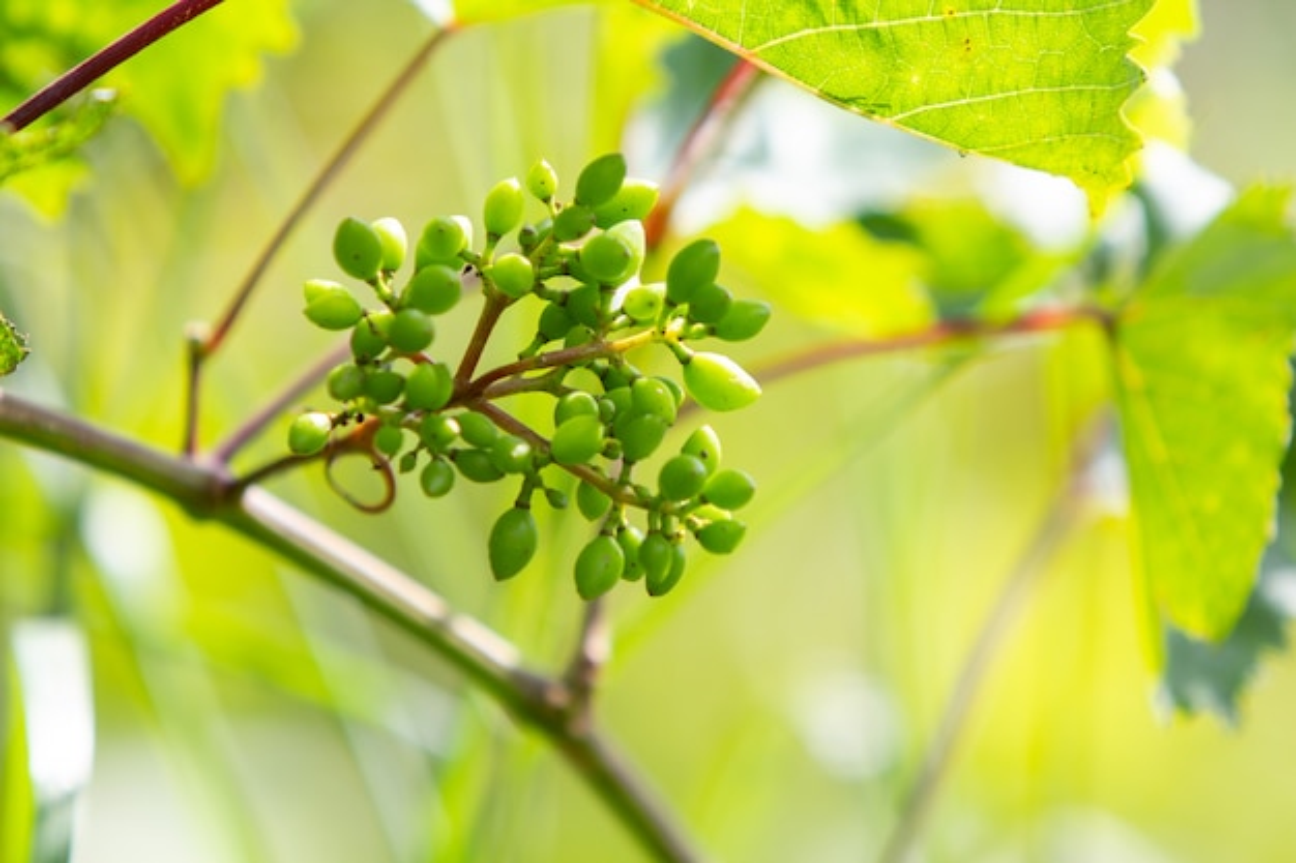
Give me the width of the grape cluster, please. I need it in mm.
approx. 58 mm
Tell me the distance from the viewpoint to the green grape at [719, 381]. I need it in mm.
approx. 296 mm
Estimate how far from the lens the grape cluster is. I need it in mm.
approx. 293 mm
